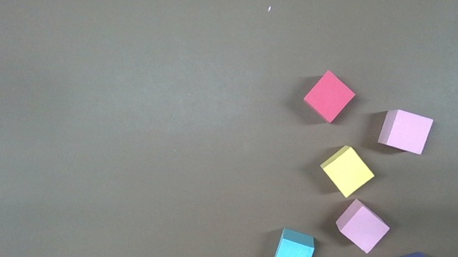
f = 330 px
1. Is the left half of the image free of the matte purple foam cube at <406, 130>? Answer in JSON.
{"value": "yes"}
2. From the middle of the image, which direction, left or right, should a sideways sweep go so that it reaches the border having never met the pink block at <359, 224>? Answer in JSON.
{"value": "left"}
